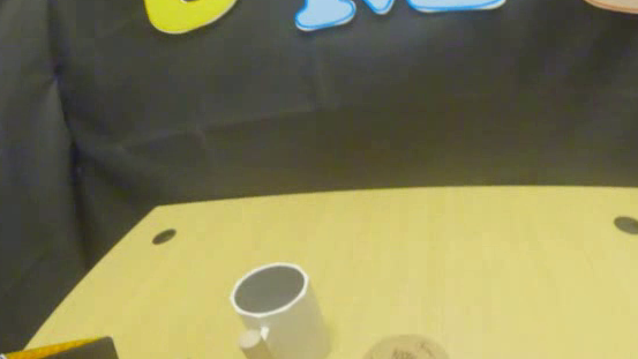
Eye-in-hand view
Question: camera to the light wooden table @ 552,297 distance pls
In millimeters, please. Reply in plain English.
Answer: The distance between the lens and the light wooden table @ 552,297 is 348 mm.

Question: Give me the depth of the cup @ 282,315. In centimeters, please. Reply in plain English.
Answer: From the viewpoint of this photo, the cup @ 282,315 is 29.4 cm away.

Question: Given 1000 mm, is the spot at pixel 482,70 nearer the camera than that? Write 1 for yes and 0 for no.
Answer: 1

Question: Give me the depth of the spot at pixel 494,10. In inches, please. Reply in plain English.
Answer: The spot at pixel 494,10 is at a depth of 19.4 in.

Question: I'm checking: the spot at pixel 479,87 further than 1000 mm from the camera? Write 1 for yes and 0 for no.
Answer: 0

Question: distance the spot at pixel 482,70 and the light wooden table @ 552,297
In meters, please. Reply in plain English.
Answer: The spot at pixel 482,70 and the light wooden table @ 552,297 sit about 0.419 m from each other.

